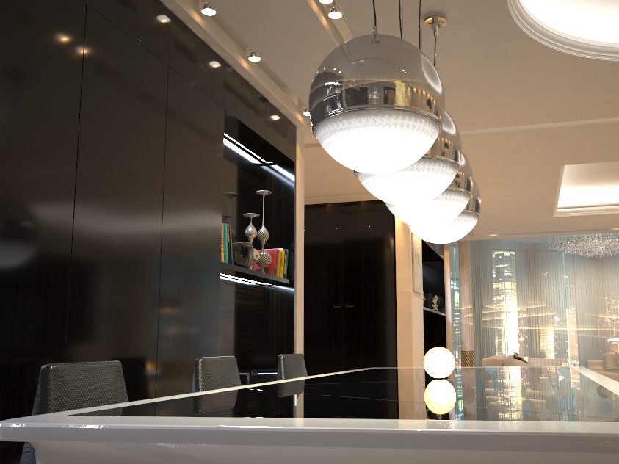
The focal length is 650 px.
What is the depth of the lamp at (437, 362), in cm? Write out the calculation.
Edge pixels: (439, 346), (439, 378)
True size ≈ 13.1 cm
Apparent size = 378 − 346 = 32 px
Depth = focal length × true size / apparent size = 650 × 13.1 / 32 = 266.1 cm
